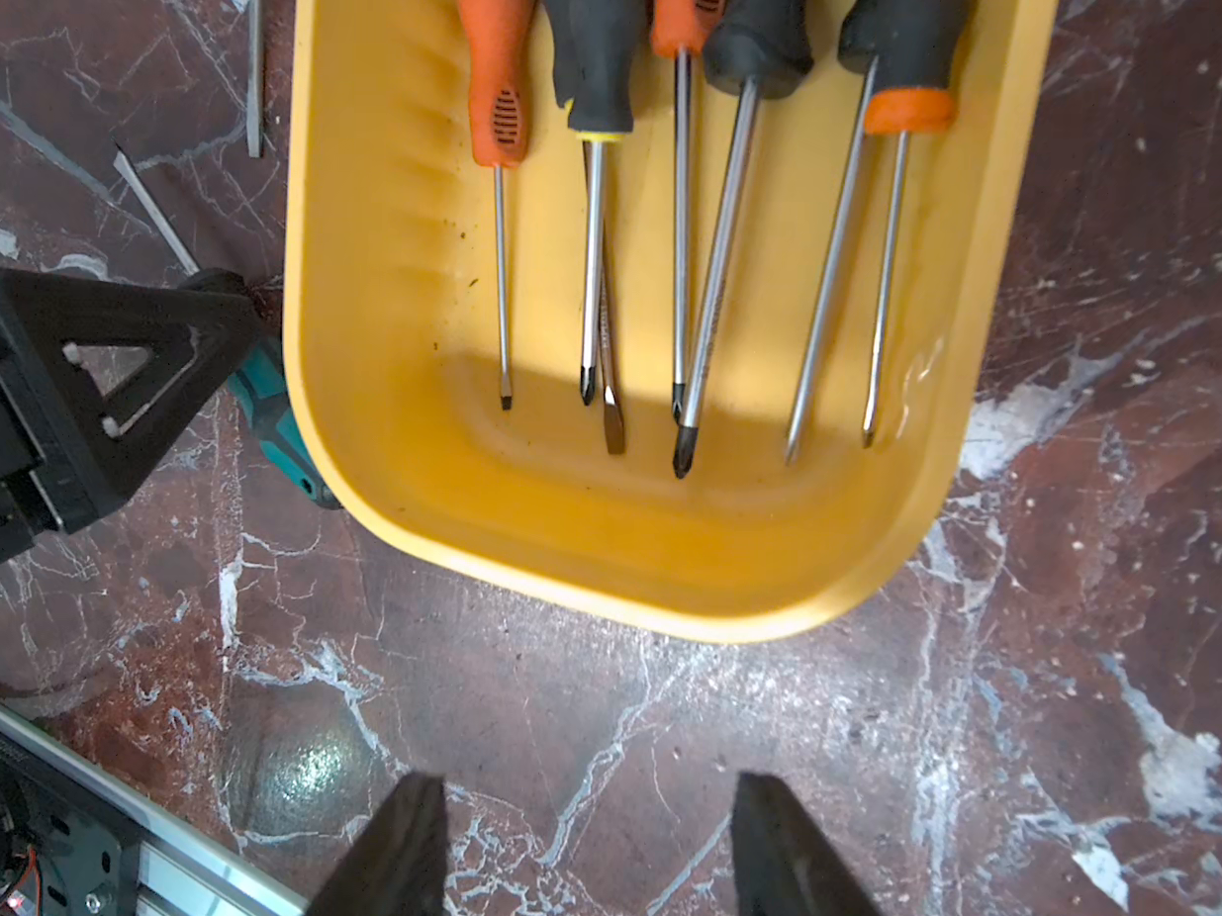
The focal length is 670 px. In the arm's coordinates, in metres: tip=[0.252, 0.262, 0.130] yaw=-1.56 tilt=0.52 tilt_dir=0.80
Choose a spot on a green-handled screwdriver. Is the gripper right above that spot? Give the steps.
Green-handled screwdriver: at (762, 66)
Spot straight below the gripper: (687, 637)
Gap right in the picture ≈ 0.006 m
Gap up in the picture ≈ 0.124 m
Picture right, in the arm's axes = (cos(yaw), sin(yaw)) = (cos(-1.56), sin(-1.56)) = (0.011, -1.000)
Picture up, in the arm's axes = (-sin(yaw), cos(yaw)) = (1.000, 0.011)
Move = gap right × picture right + gap up × picture up = 0.006 × (0.011, -1.000) + 0.124 × (1.000, 0.011) = (0.124, -0.005) m
Goal = tip + move = (0.252, 0.262) + (0.124, -0.005) = (0.376, 0.257) m
Length of the move = √(0.124² + (-0.005)²) = 0.124 m
Lined up (within 0.02 m)? 0.124 ≥ 0.02, so no
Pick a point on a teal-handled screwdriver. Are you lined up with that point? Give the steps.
Teal-handled screwdriver: at (261, 388)
Spot straight below the gripper: (687, 637)
Gap right in the picture ≈ -0.180 m
Gap up in the picture ≈ 0.043 m
Picture right, in the arm's axes = (cos(yaw), sin(yaw)) = (cos(-1.56), sin(-1.56)) = (0.011, -1.000)
Picture up, in the arm's axes = (-sin(yaw), cos(yaw)) = (1.000, 0.011)
Move = gap right × picture right + gap up × picture up = -0.180 × (0.011, -1.000) + 0.043 × (1.000, 0.011) = (0.041, 0.180) m
Goal = tip + move = (0.252, 0.262) + (0.041, 0.180) = (0.293, 0.442) m
Length of the move = √(0.041² + 0.180²) = 0.185 m
Lined up (within 0.02 m)? 0.185 ≥ 0.02, so no
